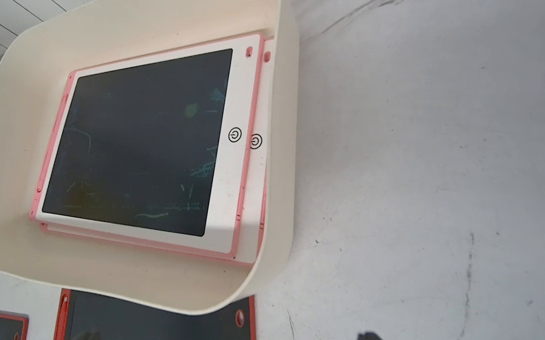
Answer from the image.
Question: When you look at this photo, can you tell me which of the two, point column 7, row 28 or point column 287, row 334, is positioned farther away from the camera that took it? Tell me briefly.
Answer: Probably point column 7, row 28.

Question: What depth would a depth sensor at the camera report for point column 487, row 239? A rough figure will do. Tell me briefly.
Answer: Around 21 centimetres.

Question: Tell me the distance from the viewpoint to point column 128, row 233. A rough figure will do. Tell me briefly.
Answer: Roughly 29 centimetres from the viewpoint.

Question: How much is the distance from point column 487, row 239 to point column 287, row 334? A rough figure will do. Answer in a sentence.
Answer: They're about 14 centimetres apart.

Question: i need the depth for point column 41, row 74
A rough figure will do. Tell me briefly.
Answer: Maybe 39 centimetres.

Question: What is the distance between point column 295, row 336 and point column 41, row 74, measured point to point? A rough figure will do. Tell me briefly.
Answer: Somewhere around 42 centimetres.

